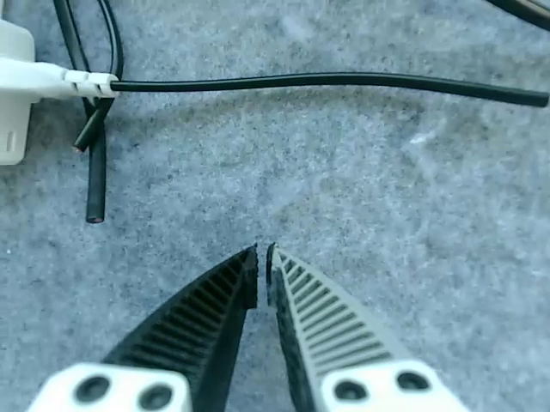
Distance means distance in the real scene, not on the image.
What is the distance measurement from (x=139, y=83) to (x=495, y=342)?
16.1 centimetres

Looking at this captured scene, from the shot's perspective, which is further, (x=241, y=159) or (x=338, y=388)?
(x=241, y=159)

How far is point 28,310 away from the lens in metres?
0.165

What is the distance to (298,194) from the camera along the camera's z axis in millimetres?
150

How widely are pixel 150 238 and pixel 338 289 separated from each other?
0.281 feet

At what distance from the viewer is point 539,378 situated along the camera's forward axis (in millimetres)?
139

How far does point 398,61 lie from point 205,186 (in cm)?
8.7

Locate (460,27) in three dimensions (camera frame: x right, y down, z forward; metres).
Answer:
(0.068, -0.065, 0.142)

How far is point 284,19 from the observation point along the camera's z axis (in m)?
0.150

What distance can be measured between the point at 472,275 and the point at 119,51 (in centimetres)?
15.9

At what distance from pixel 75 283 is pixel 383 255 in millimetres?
126

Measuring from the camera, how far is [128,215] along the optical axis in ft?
0.520

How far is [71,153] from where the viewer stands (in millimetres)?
161

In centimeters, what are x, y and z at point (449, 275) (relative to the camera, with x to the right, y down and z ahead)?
(6.5, 2.5, 14.3)

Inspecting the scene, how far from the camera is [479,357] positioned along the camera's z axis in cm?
14.2

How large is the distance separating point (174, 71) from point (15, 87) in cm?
5.5

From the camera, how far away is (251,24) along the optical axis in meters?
0.152

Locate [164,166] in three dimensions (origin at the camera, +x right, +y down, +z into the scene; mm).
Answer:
(-44, -16, 156)

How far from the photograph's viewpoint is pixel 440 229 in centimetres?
14.4

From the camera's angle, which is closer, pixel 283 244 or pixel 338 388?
pixel 338 388
